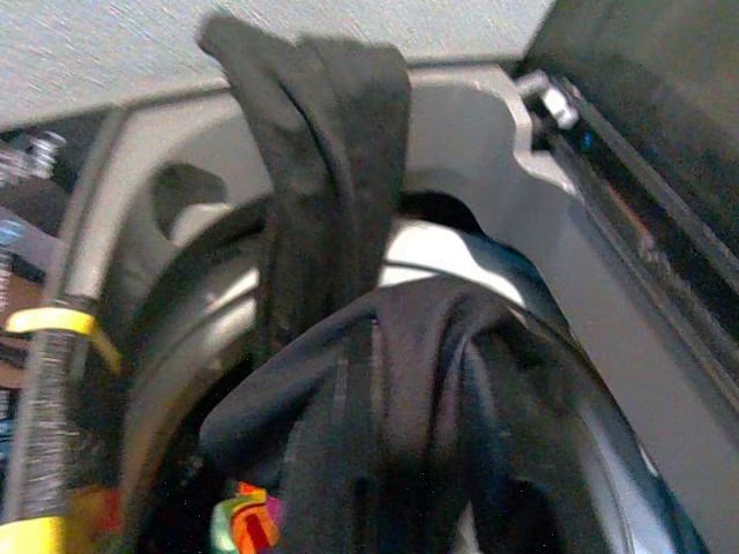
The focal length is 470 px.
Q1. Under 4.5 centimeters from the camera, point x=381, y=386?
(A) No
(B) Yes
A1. A

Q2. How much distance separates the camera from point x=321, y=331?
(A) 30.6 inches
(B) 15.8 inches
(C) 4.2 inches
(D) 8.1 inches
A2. C

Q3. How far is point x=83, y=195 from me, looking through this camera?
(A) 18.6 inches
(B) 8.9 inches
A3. B

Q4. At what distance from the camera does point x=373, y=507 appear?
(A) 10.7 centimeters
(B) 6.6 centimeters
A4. B

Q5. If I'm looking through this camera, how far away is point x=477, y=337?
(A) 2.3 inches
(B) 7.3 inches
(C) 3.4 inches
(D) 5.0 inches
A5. C

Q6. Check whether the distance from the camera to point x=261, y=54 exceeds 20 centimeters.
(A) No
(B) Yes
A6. B

